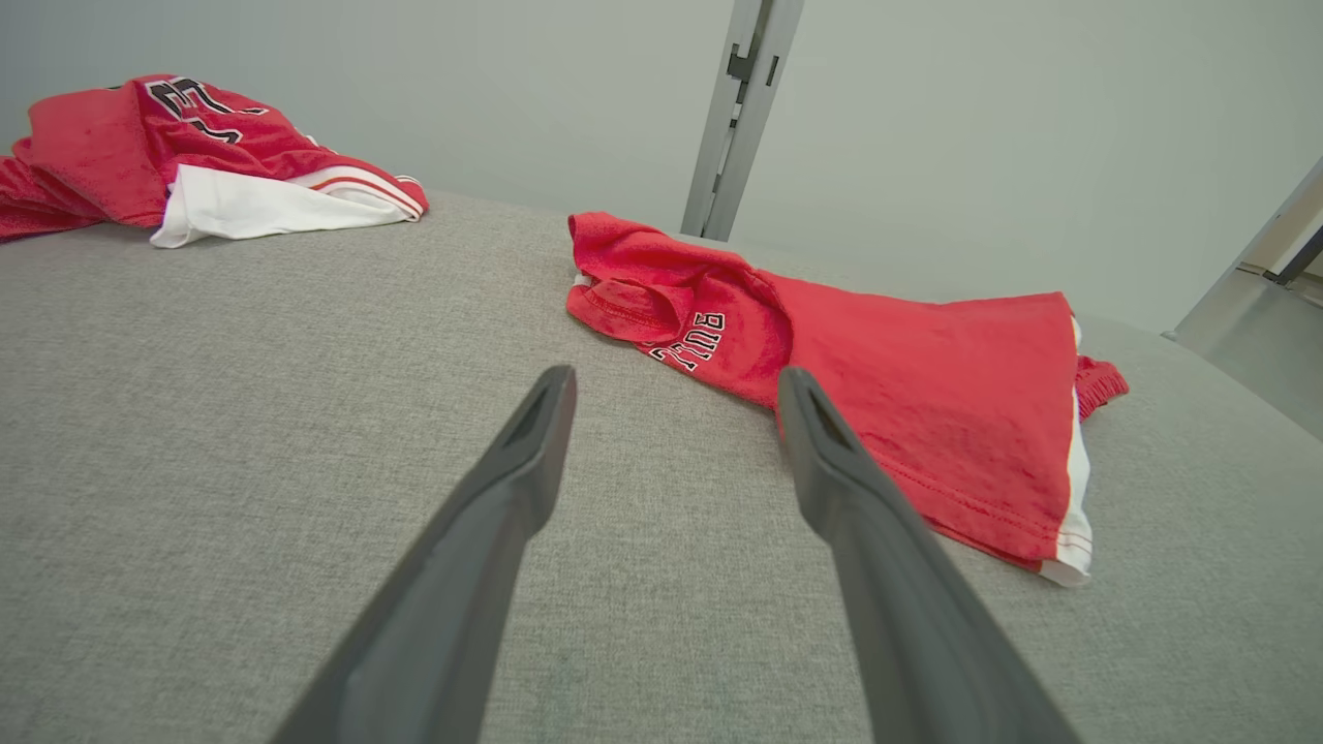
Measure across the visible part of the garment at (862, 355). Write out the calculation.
True size ≈ 28.7 cm
Edge pixels: (571, 232), (1083, 448)
Size in pixels = sqrt((1083 - 571)^2 + (448 - 232)^2) = 556 px
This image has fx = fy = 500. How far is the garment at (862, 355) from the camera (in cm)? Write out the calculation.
Depth = focal length * true size / size in pixels = 500 * 28.7 / 556 = 25.8 cm
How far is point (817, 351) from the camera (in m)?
0.24
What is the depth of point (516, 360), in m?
0.25
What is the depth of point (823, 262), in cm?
46.5
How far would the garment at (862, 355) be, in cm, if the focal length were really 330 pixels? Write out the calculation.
Depth = focal length * true size / size in pixels = 330 * 28.7 / 556 = 17.0 cm
